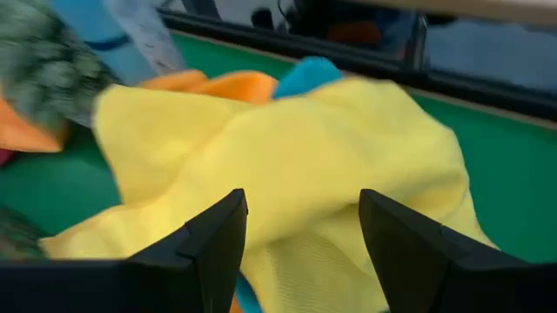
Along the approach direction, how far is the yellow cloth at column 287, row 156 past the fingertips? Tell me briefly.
Roughly 59 millimeters.
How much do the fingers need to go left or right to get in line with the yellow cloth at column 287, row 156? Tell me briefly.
From here, 5 millimeters left.
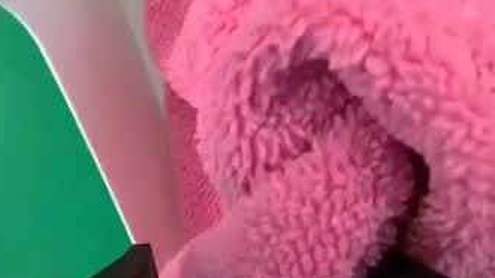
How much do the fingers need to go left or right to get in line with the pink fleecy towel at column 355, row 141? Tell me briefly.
From here, 15 millimeters right.
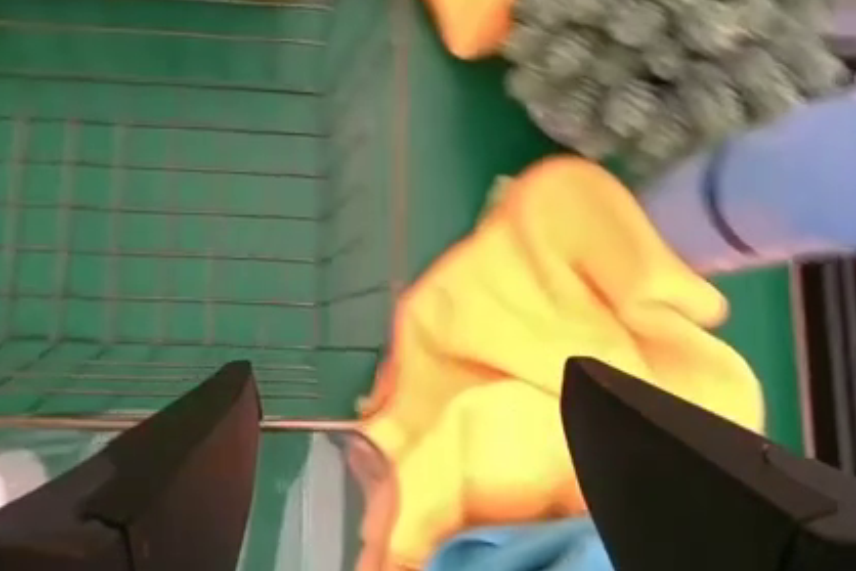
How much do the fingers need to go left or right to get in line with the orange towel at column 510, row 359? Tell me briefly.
From here, 77 millimeters right.
